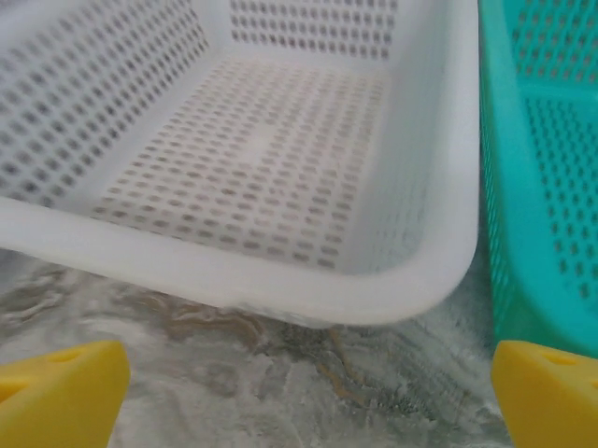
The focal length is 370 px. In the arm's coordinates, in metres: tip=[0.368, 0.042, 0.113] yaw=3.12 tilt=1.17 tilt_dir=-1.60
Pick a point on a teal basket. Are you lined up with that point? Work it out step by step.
Teal basket: at (547, 168)
Where the gripper would land if it went straight down: (309, 443)
Offset right in the image ~ 0.179 m
Offset up in the image ~ 0.177 m
Image right, in the arm's axes = (cos(yaw), sin(yaw)) = (cos(3.12), sin(3.12)) = (-1.000, 0.022)
Image up, in the arm's axes = (-sin(yaw), cos(yaw)) = (-0.022, -1.000)
Move = offset right * image right + offset up * image up = 0.179 * (-1.000, 0.022) + 0.177 * (-0.022, -1.000) = (-0.183, -0.173) m
New position = tip + move = (0.368, 0.042) + (-0.183, -0.173) = (0.185, -0.131) m
Length of the move = sqrt((-0.183)**2 + (-0.173)**2) = 0.252 m
Lined up (within 0.02 m)? 0.252 >= 0.02, so no
